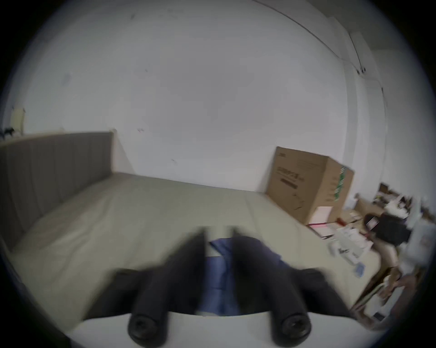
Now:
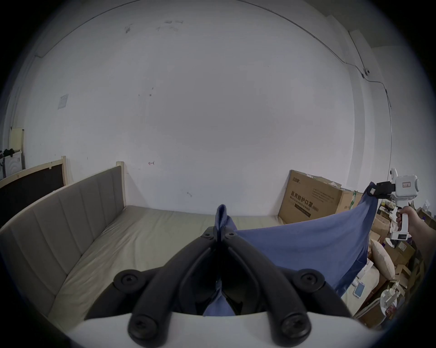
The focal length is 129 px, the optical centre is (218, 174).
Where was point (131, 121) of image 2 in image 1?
[128, 94]
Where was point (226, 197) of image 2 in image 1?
[211, 167]
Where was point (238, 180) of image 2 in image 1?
[222, 150]
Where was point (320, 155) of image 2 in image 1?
[309, 136]
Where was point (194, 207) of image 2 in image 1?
[178, 175]
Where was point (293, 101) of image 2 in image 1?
[279, 83]
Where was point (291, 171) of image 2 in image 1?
[277, 147]
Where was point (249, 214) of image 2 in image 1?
[234, 188]
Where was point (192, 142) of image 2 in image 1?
[180, 112]
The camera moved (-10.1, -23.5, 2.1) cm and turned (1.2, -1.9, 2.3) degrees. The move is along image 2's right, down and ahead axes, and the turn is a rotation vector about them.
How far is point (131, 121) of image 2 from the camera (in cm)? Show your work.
In image 1: (128, 94)
Lens distortion: too large to triangulate
Estimated depth: about 82.3 cm
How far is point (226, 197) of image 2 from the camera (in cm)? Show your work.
In image 1: (211, 167)
Lens distortion: small
Corrected for the turn = (211, 167) rotated by (-1.2, 1.9, -2.3) degrees = (215, 170)
Disparity in y = 170 - 197 = -27 px
Pixels from centre = 170 - 174 = -4 px
Depth = (focal length * move down - pixels from centre * move ahead) / disparity = (129 * (-23.5) - (-4) * 2.1) / (-27) = (-3031.5 - (-8.4)) / (-27) = -3023.1 / (-27) = 112.0 cm
